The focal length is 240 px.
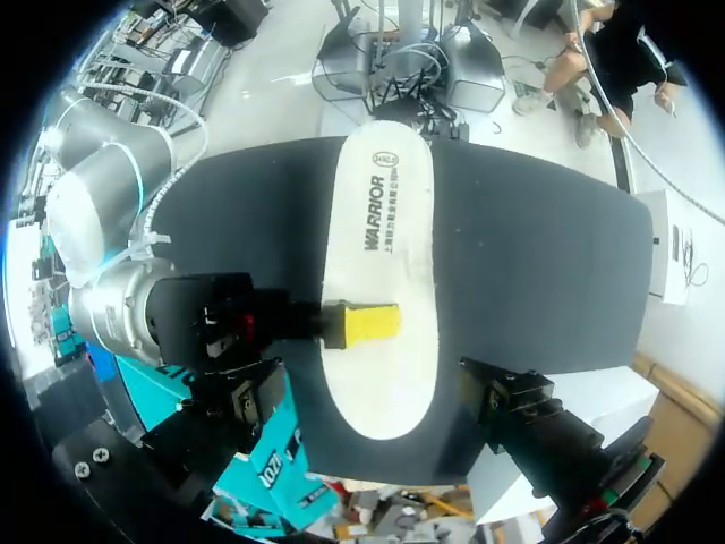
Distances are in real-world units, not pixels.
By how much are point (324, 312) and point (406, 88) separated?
3.648 ft

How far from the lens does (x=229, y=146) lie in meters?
1.06

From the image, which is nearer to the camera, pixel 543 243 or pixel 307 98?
pixel 543 243

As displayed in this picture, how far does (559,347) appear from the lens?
0.31 meters

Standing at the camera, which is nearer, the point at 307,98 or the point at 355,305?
the point at 355,305

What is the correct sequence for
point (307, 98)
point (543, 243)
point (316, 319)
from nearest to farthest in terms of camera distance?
point (316, 319) < point (543, 243) < point (307, 98)

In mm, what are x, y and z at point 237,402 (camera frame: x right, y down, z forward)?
(-42, 40, 61)

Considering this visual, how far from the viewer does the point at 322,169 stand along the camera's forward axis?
319 mm

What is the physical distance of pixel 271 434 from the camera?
0.973ft

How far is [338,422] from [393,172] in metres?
0.41

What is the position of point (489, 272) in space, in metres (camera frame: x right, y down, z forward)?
(0.172, -0.010, 0.311)

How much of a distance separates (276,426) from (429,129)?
42.67 inches

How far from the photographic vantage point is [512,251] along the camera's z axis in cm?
30.2

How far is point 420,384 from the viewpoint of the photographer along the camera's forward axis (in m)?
0.17

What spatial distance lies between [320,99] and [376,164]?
122.4 cm

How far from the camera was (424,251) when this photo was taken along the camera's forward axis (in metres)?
0.15

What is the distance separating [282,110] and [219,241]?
1.09 m

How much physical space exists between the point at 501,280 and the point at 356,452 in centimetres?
41.8

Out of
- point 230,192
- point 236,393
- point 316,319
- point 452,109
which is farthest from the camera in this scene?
point 452,109

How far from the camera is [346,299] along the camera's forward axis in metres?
0.16

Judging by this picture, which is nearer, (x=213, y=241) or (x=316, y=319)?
(x=316, y=319)

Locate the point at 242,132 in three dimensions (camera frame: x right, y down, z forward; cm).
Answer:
(-72.8, -84.9, 104.4)

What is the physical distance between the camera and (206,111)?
1.04 metres
